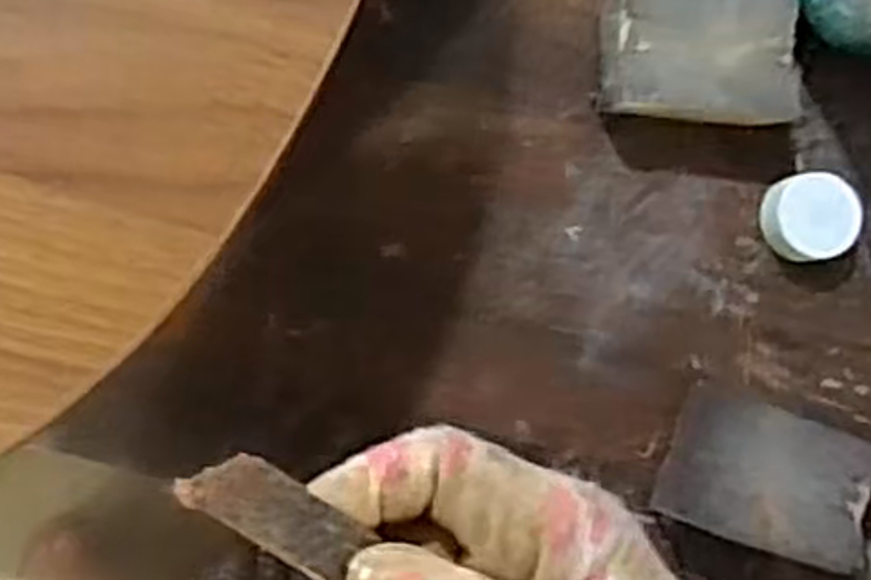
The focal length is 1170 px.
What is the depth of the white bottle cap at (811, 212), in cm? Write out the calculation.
Edges: (758, 218), (864, 218)
True size ≈ 4.1 cm
Apparent size = 864 - 758 = 106 px
Distance from the camera = focal length * true size / apparent size = 1170 * 4.1 / 106 = 45.3 cm
